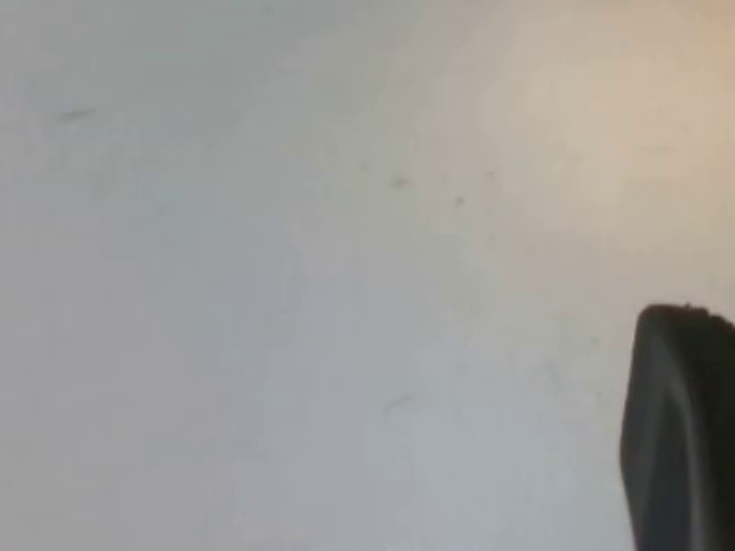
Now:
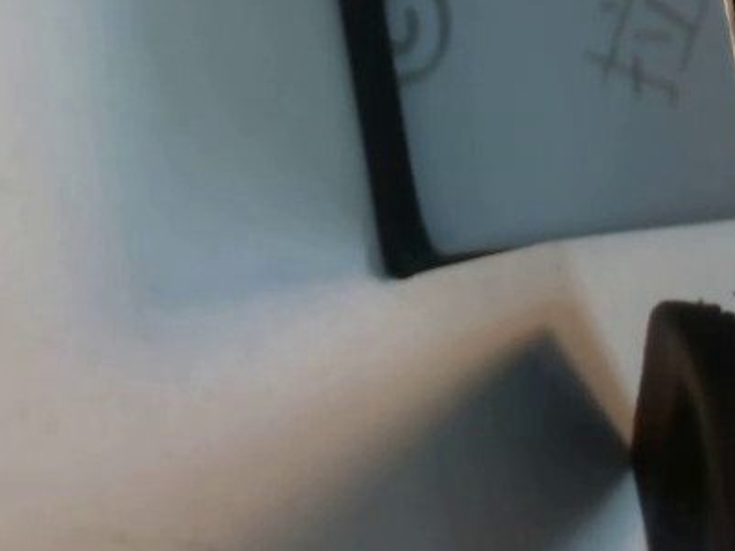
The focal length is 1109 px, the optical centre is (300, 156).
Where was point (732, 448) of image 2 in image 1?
on the gripper
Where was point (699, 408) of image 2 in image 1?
on the gripper
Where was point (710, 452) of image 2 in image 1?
on the gripper
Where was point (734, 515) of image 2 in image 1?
on the gripper
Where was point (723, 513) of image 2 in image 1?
on the gripper
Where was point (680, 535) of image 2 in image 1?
on the gripper
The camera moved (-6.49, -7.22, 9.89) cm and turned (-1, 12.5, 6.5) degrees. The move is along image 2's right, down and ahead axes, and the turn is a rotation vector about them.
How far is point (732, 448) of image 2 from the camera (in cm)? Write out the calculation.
Match in image 1: it moves with the camera, so can't triangulate
Depth ≈ 8.3 cm
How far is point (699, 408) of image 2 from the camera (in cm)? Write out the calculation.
Match in image 1: it moves with the camera, so can't triangulate
Depth ≈ 9.1 cm
